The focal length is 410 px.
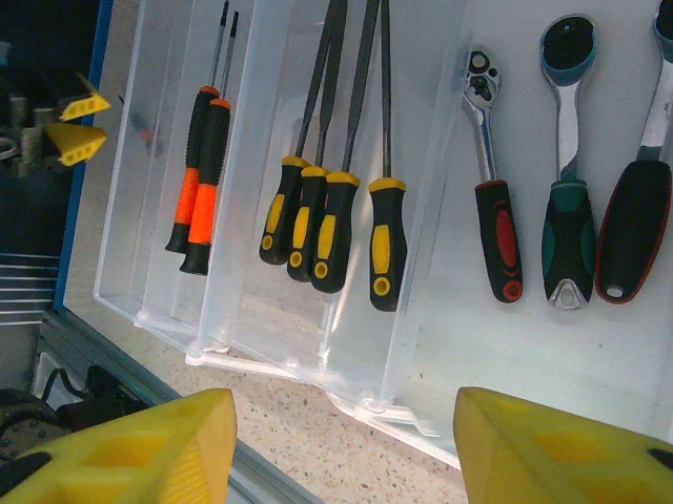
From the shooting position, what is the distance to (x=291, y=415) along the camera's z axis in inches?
12.92

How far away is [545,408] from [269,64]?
0.619ft

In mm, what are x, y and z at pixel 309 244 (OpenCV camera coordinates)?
(-15, -6, 213)

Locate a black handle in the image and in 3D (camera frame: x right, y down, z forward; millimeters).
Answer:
(634, 232), at (135, -11, 186)

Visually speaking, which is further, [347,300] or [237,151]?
[347,300]

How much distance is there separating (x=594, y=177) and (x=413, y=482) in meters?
0.210

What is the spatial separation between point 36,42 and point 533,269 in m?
0.743

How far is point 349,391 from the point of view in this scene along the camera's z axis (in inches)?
7.34

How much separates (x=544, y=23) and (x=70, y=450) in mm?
281

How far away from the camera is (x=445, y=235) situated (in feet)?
0.850

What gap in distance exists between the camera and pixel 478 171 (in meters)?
0.248

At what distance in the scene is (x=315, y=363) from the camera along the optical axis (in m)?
0.211

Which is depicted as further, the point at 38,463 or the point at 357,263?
the point at 357,263

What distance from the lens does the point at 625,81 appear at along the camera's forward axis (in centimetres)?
20.6

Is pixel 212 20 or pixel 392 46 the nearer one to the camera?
pixel 212 20

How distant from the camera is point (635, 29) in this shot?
205 millimetres

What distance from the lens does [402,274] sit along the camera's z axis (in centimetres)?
18.3

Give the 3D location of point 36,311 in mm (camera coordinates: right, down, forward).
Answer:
(-495, 91, 669)
